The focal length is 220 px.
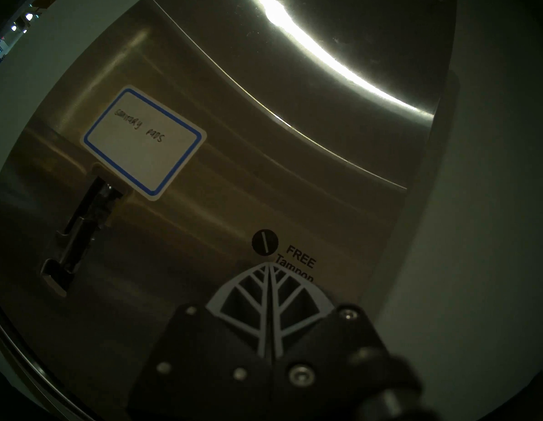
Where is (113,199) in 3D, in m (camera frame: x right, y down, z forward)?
(-0.112, -0.007, 0.146)

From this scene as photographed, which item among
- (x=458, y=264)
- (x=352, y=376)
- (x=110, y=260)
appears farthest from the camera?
(x=458, y=264)

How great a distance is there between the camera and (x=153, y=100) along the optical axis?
15.9 centimetres

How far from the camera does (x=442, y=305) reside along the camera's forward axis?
19.6 cm

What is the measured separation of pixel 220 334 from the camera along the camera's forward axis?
0.215 feet

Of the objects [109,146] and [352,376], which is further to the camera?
[109,146]

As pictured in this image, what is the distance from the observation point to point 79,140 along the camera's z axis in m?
0.145

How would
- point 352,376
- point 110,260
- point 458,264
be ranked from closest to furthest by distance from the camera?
1. point 352,376
2. point 110,260
3. point 458,264

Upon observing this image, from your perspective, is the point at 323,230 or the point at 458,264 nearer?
the point at 323,230

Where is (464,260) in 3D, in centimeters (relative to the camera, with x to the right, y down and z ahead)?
(20.5, 5.4, 20.7)

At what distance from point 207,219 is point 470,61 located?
16.85 inches

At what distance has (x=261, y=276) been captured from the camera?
0.112 meters

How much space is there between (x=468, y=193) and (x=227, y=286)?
27.5cm

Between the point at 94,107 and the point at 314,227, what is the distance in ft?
0.645

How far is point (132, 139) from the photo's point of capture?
0.152 meters

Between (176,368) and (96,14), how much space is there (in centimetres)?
33.5

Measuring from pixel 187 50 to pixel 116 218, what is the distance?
0.152m

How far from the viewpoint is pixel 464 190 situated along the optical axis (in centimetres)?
21.8

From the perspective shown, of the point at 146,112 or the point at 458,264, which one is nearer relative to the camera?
the point at 146,112

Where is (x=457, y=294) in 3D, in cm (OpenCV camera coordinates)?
(19.3, 8.8, 20.0)

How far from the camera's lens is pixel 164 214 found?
152 millimetres

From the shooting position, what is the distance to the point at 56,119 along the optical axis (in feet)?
0.469

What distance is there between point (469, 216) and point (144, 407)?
0.305 metres
